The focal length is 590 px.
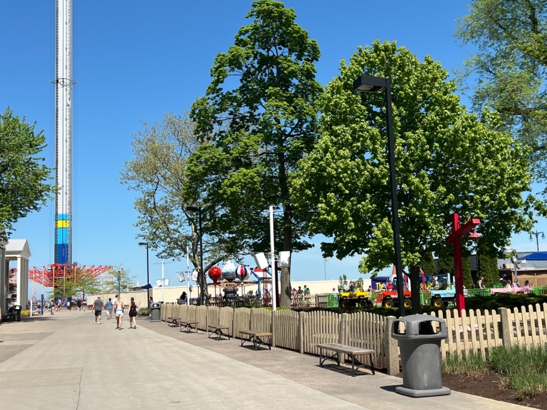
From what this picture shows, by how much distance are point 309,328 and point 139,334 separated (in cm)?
1235

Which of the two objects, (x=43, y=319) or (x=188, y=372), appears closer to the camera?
(x=188, y=372)

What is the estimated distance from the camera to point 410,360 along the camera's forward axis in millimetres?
9476

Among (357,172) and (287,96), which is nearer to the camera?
(357,172)

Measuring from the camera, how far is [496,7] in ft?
84.0

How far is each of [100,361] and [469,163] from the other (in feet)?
52.0

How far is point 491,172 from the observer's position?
23992 millimetres

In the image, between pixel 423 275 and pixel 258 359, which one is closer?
pixel 258 359

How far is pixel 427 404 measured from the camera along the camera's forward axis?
341 inches

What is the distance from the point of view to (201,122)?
3499 centimetres

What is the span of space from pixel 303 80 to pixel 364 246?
12673 millimetres

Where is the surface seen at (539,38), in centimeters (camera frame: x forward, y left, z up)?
(2340, -1065, 664)

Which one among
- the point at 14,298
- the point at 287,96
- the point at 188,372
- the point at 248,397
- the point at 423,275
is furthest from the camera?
the point at 14,298

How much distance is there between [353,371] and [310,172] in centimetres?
1432

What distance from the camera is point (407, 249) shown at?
2319 centimetres

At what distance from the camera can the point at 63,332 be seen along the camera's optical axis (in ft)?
99.2

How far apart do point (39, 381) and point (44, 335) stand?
17700 mm

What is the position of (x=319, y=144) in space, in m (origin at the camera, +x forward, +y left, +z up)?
(25.31, -1.98, 2.62)

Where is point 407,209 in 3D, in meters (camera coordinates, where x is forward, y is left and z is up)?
(23.01, -5.26, -0.18)

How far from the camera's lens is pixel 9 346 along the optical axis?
22085 mm

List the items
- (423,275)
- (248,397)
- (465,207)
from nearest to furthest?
(248,397)
(465,207)
(423,275)

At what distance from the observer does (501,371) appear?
35.1ft

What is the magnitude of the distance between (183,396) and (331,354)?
19.8ft
